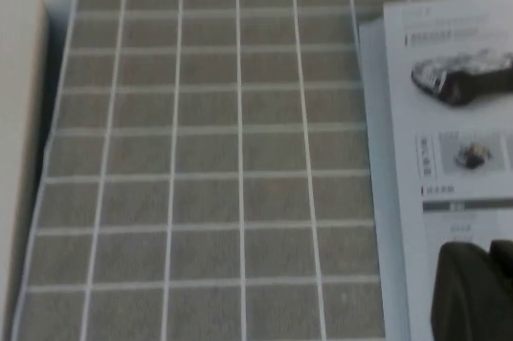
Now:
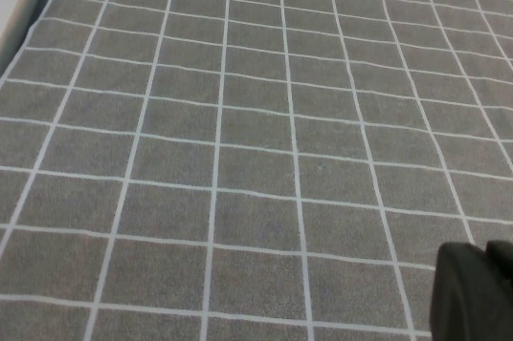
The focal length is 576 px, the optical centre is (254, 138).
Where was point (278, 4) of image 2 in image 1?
[293, 46]
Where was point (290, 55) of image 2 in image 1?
[309, 134]
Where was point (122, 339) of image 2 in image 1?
out of view
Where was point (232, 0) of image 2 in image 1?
[243, 53]
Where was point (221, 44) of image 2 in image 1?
[237, 133]
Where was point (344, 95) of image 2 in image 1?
[366, 186]
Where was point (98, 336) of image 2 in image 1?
out of view
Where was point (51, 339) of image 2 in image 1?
out of view
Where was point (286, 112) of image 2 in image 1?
[308, 227]
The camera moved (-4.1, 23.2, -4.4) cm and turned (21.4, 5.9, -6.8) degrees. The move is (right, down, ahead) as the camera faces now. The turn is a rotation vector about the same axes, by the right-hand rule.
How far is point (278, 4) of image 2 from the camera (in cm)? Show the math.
In image 1: (293, 46)
Lens distortion: small
With the camera's turn undone = (293, 46) rotated by (-21.4, -5.9, 6.8) degrees = (231, 265)
Parallax in y = 265 − 4 = 261 px
Pixels from centre = 265 − 138 = 127 px
Depth = (focal length × move down − pixels from centre × move ahead) ÷ parallax = (576 × 23.2 − 127 × (-4.4)) ÷ 261 = (13363.2 − (-558.8)) ÷ 261 = 13922 ÷ 261 = 53.3 cm
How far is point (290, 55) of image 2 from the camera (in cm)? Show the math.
In image 1: (309, 134)
Lens distortion: small
With the camera's turn undone = (309, 134) rotated by (-21.4, -5.9, 6.8) degrees = (237, 362)
Parallax in y = 362 − 55 = 307 px
Pixels from centre = 362 − 138 = 224 px
Depth = (focal length × move down − pixels from centre × move ahead) ÷ parallax = (576 × 23.2 − 224 × (-4.4)) ÷ 307 = (13363.2 − (-985.6)) ÷ 307 = 14348.8 ÷ 307 = 46.7 cm
